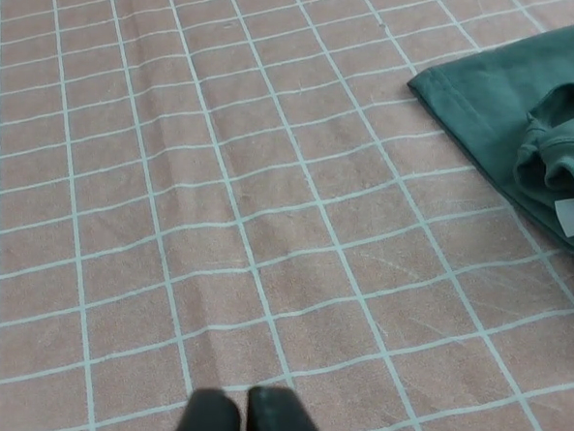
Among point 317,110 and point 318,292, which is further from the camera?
point 317,110

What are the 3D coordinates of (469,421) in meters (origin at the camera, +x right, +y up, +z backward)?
(0.079, -0.089, -0.384)

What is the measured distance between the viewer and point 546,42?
1.916ft

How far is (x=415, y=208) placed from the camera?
490mm

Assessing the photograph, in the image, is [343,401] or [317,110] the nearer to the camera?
[343,401]

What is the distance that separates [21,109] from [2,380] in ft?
0.829

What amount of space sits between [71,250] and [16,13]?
32.3cm

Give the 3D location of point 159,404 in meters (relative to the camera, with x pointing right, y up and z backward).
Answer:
(-0.060, -0.089, -0.406)

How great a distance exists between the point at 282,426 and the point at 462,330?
0.334 meters

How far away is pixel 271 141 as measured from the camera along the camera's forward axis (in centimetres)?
55.4

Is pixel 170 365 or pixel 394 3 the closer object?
pixel 170 365

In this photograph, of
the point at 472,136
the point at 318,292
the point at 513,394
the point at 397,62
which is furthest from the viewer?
the point at 397,62

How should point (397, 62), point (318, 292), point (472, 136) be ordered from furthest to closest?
point (397, 62) → point (472, 136) → point (318, 292)

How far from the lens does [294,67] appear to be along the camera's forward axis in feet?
2.037

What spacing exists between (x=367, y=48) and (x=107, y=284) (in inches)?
10.66

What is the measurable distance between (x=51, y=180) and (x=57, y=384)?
0.170m

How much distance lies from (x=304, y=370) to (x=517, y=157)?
0.558 feet

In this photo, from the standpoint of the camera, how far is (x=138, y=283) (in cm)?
46.8

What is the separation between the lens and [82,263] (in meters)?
0.485

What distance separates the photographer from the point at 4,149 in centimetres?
58.0

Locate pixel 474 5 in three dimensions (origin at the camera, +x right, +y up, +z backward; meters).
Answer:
(0.137, 0.154, -0.660)

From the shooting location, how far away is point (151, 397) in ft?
1.344

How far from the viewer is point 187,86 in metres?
0.614
